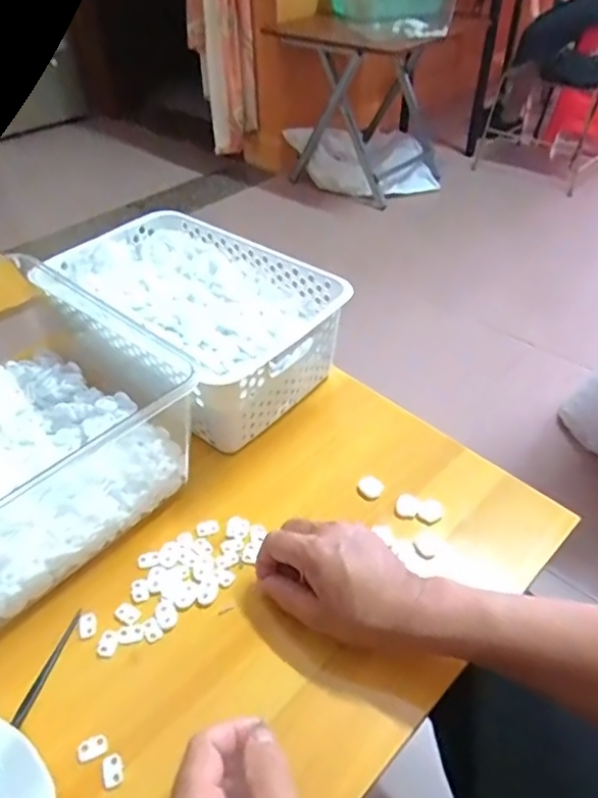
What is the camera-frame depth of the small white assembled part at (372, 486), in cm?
54.8
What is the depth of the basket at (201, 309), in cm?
65.6
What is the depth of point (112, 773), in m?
0.39
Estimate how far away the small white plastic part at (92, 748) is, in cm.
39.8
